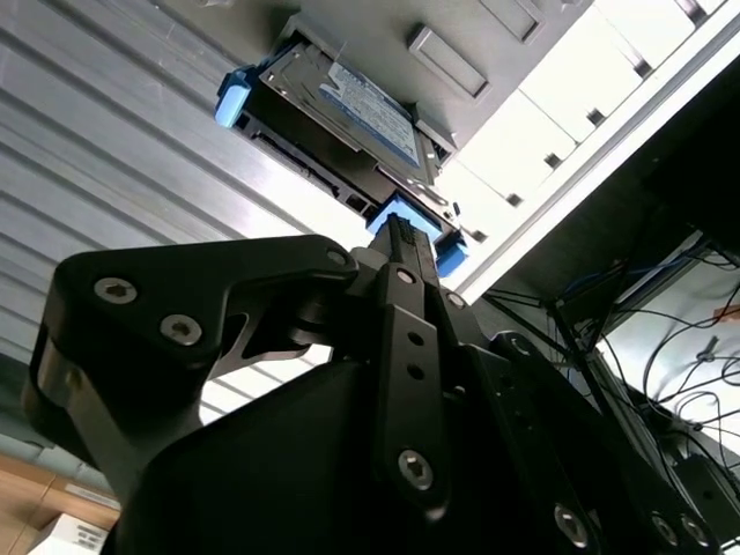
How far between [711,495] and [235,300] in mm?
1528

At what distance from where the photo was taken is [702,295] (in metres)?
1.216

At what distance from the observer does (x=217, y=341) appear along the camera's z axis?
0.074 metres

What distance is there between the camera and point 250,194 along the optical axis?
0.354 metres

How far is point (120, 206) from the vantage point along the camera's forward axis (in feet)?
1.182

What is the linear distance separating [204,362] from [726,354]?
1674 millimetres

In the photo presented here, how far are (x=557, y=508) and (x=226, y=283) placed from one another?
67 millimetres

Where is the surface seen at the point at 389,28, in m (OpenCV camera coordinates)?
(0.013, -0.155, 0.286)

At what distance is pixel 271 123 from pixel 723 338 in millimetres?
1561

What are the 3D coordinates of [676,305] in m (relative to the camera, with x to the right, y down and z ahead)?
(0.839, 0.085, 1.233)

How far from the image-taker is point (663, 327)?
1.276m

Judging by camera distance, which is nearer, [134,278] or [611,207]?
[134,278]

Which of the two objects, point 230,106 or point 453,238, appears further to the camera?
point 453,238

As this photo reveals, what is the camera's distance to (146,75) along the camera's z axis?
30.8cm

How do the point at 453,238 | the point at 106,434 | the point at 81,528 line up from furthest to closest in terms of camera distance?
the point at 81,528
the point at 453,238
the point at 106,434

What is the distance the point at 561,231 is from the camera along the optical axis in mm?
1270

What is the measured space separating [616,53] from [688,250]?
93.1 centimetres

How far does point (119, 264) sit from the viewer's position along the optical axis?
0.079m

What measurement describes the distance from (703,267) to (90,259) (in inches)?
55.49

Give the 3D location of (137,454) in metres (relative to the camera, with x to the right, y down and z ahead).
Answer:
(-0.032, 0.025, 0.062)

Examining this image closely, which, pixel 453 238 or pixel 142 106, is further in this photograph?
pixel 142 106

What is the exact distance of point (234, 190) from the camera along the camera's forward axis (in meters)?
0.353

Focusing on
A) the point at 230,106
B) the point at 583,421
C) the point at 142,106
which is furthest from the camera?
the point at 142,106
